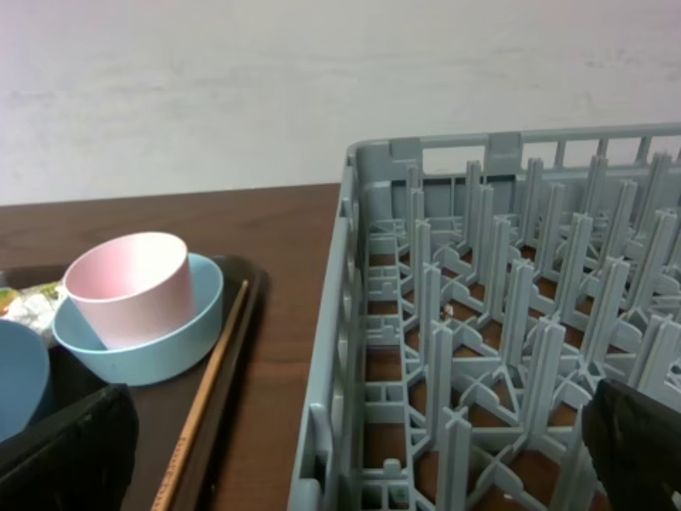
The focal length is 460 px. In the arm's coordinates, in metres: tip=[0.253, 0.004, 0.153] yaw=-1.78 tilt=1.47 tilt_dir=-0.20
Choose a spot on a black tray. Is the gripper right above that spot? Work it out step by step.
Black tray: pixel (163, 399)
Going straight down, the gripper lands: below the image
Offset right in the image ≈ -0.144 m
Offset up in the image ≈ 0.152 m
Image right, in the arm's axes = (cos(yaw), sin(yaw)) = (cos(-1.78), sin(-1.78)) = (-0.208, -0.978)
Image up, in the arm's axes = (-sin(yaw), cos(yaw)) = (0.978, -0.208)
Move = offset right × image right + offset up × image up = -0.144 × (-0.208, -0.978) + 0.152 × (0.978, -0.208) = (0.179, 0.109) m
New position = tip + move = (0.253, 0.004) + (0.179, 0.109) = (0.432, 0.113) m
Length of the move = √(0.179² + 0.109²) = 0.210 m
Lined up (within 0.02 m)? 0.210 ≥ 0.02, so no
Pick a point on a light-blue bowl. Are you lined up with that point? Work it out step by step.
Light-blue bowl: pixel (151, 362)
Going straight down, the gripper lands: below the image
Offset right in the image ≈ -0.144 m
Offset up in the image ≈ 0.155 m
Image right, in the arm's axes = (cos(yaw), sin(yaw)) = (cos(-1.78), sin(-1.78)) = (-0.208, -0.978)
Image up, in the arm's axes = (-sin(yaw), cos(yaw)) = (0.978, -0.208)
Move = offset right × image right + offset up × image up = -0.144 × (-0.208, -0.978) + 0.155 × (0.978, -0.208) = (0.182, 0.109) m
New position = tip + move = (0.253, 0.004) + (0.182, 0.109) = (0.435, 0.113) m
Length of the move = √(0.182² + 0.109²) = 0.212 m
Lined up (within 0.02 m)? 0.212 ≥ 0.02, so no
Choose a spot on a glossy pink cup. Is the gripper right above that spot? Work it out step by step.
Glossy pink cup: pixel (132, 305)
Going straight down, the gripper lands: below the image
Offset right in the image ≈ -0.137 m
Offset up in the image ≈ 0.150 m
Image right, in the arm's axes = (cos(yaw), sin(yaw)) = (cos(-1.78), sin(-1.78)) = (-0.208, -0.978)
Image up, in the arm's axes = (-sin(yaw), cos(yaw)) = (0.978, -0.208)
Move = offset right × image right + offset up × image up = -0.137 × (-0.208, -0.978) + 0.150 × (0.978, -0.208) = (0.175, 0.103) m
New position = tip + move = (0.253, 0.004) + (0.175, 0.103) = (0.428, 0.107) m
Length of the move = √(0.175² + 0.103²) = 0.203 m
Lined up (within 0.02 m)? 0.203 ≥ 0.02, so no
